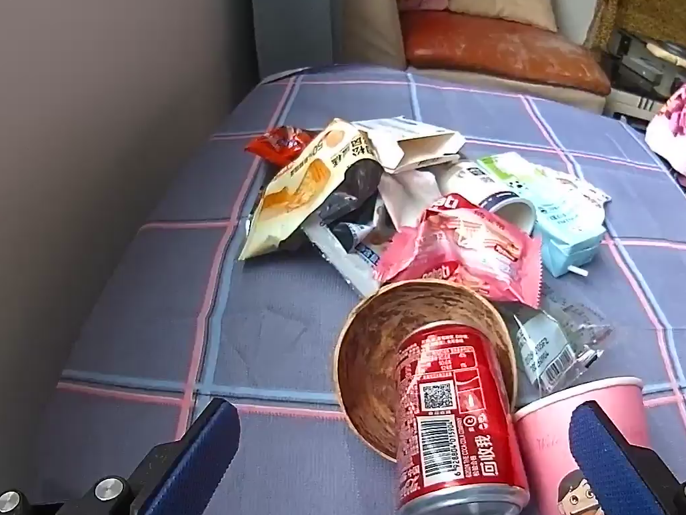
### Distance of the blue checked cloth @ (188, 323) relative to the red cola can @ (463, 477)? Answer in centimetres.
~20.9 cm

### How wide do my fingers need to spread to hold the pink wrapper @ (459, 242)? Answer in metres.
~0.052 m

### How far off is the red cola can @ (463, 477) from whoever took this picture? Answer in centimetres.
~14.3 cm

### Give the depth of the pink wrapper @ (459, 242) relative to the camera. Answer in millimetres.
~241 mm

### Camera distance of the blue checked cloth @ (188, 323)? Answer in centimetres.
~25.5 cm

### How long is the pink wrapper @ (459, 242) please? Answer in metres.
~0.094 m

